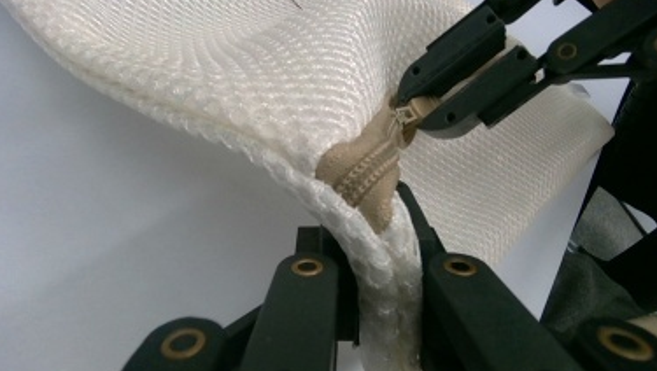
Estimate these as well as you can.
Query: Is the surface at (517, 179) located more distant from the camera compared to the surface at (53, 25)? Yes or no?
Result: Yes.
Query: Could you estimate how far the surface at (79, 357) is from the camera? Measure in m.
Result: Around 0.094 meters.
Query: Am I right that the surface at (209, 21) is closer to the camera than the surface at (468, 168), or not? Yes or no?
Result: Yes.
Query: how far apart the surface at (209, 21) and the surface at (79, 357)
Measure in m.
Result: Around 0.126 meters.
